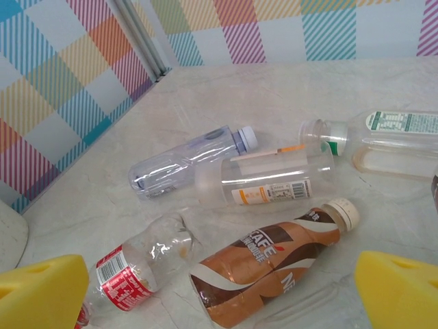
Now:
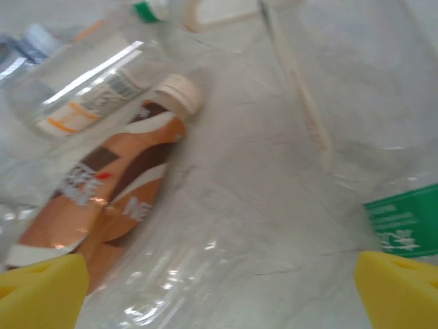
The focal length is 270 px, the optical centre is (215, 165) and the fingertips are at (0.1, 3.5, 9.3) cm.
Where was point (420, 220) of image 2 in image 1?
out of view
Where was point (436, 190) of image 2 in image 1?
out of view
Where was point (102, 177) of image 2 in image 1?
[277, 249]
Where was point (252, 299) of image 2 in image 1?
out of view
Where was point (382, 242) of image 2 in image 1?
out of view
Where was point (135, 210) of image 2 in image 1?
[287, 283]
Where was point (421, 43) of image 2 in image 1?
out of view
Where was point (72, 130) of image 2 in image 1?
[247, 203]
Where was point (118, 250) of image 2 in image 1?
[262, 305]
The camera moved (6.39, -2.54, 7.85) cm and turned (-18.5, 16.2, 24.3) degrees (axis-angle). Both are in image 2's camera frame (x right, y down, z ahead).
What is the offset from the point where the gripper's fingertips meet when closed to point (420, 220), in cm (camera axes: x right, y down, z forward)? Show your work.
In image 1: out of view, so can't triangulate
Estimated depth ≈ 11.1 cm
Right of the camera = (x - centre x) × depth / focal length = (420 - 215) × 11.1 / 270 = 8.4 cm
Down from the camera = (y - centre y) × depth / focal length = (220 - 165) × 11.1 / 270 = 2.3 cm
Offset = (right, down, depth) - fingertips = (8.4, 2.3, 11.1) - (0.1, 3.5, 9.3) = (8.3, -1.2, 1.8) cm
Is that point where the fingertips would close? no
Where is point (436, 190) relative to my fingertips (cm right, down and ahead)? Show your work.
In image 1: out of view, so can't triangulate
Estimated depth ≈ 11.1 cm
Right of the camera = (x - centre x) × depth / focal length = (436 - 215) × 11.1 / 270 = 9.1 cm
Down from the camera = (y - centre y) × depth / focal length = (190 - 165) × 11.1 / 270 = 1.0 cm
Offset = (right, down, depth) - fingertips = (9.1, 1.0, 11.1) - (0.1, 3.5, 9.3) = (9.0, -2.5, 1.8) cm
Is that point where the fingertips would close? no
